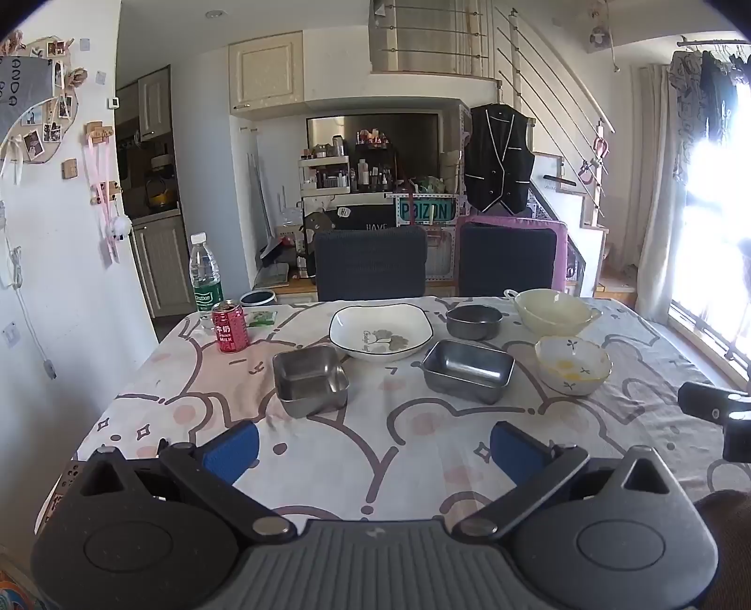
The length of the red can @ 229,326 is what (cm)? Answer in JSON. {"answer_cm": 10.8}
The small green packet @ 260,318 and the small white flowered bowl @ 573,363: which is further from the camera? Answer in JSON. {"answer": "small green packet"}
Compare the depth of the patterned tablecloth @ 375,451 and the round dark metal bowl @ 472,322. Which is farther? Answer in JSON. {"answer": "round dark metal bowl"}
